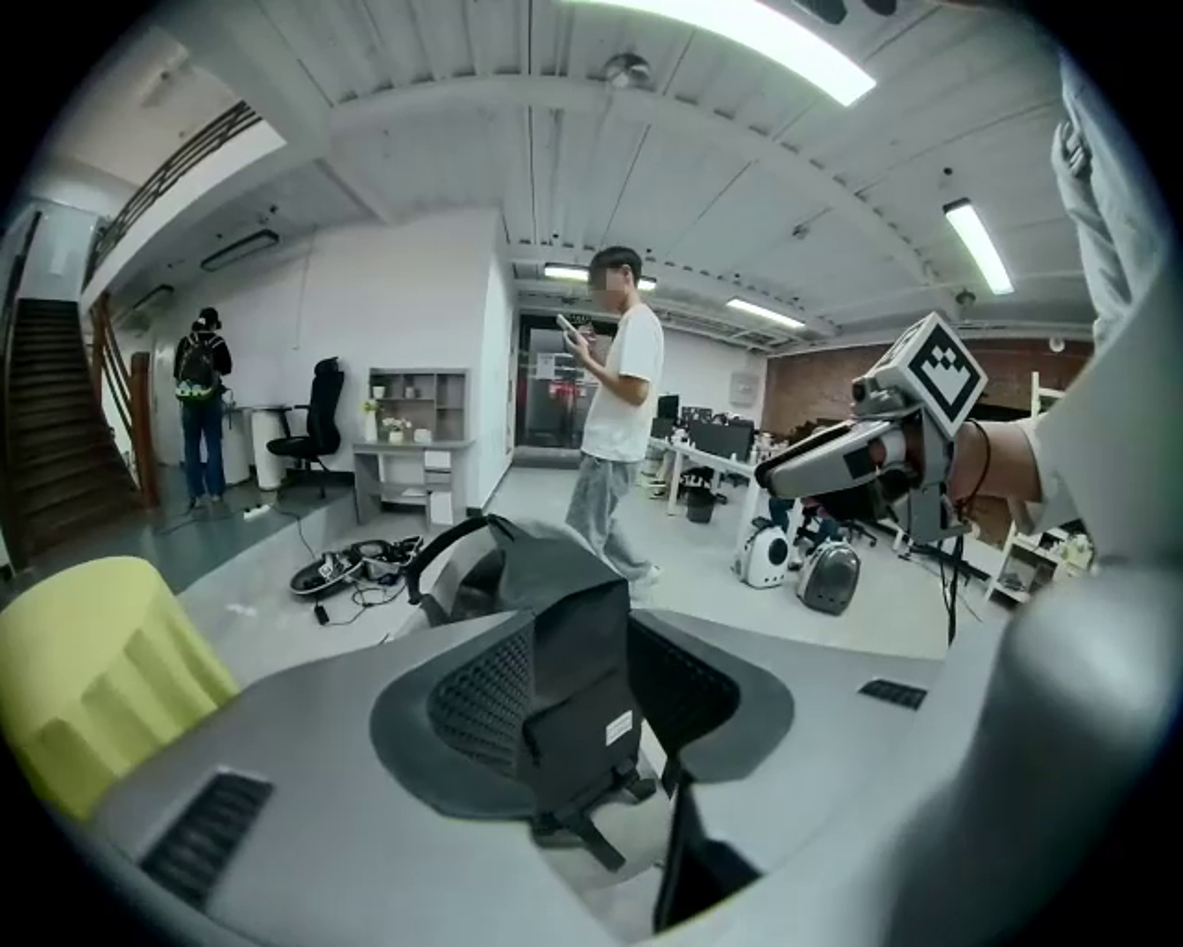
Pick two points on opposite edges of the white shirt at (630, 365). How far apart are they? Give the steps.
Physical span: about 58.3 cm
Edges: (611, 460), (643, 306)
Span in pixels = sqrt((643 - 611)^2 + (460 - 306)^2) = 157 px
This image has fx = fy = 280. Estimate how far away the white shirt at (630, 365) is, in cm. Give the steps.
Depth = focal length * physical span / span in pixels = 280 * 58.3 / 157 = 104.0 cm
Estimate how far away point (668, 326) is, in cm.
430.4
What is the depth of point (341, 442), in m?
2.064
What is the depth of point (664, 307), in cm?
374.7
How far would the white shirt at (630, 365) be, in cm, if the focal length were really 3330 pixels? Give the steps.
Depth = focal length * physical span / span in pixels = 3330 * 58.3 / 157 = 1236.6 cm
